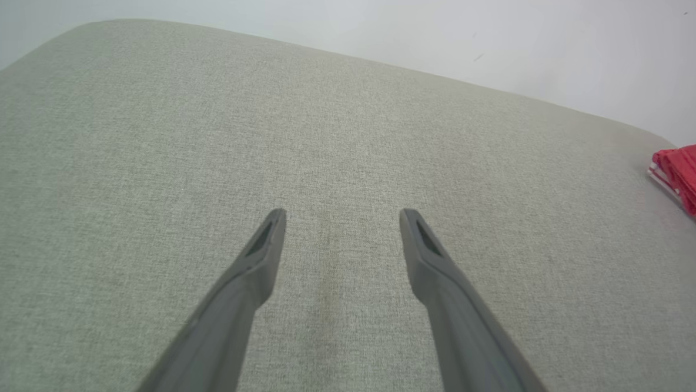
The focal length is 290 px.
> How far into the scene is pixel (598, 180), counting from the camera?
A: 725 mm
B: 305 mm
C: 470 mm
B
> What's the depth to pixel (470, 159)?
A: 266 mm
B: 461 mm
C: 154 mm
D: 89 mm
A
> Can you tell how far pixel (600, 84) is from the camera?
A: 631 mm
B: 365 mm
A
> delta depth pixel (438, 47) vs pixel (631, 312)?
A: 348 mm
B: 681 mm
A
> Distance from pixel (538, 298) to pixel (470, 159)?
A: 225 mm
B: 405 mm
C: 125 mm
C
